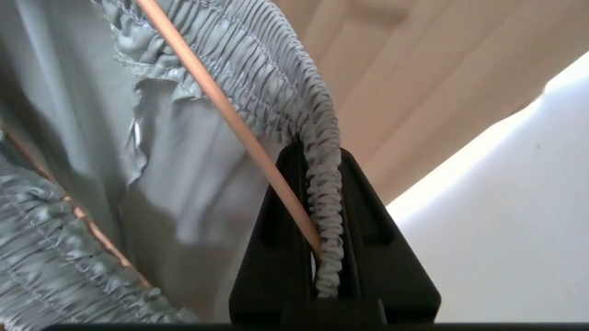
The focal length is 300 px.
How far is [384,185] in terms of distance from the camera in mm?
983
